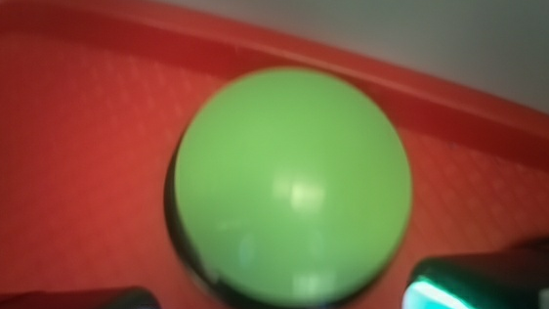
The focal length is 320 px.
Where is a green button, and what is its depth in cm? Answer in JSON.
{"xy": [292, 176], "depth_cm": 9.0}
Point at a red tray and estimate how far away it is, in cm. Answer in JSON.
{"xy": [104, 74], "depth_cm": 13.2}
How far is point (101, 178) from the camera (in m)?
0.122
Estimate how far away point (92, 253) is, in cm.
11.5
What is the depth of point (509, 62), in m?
0.119
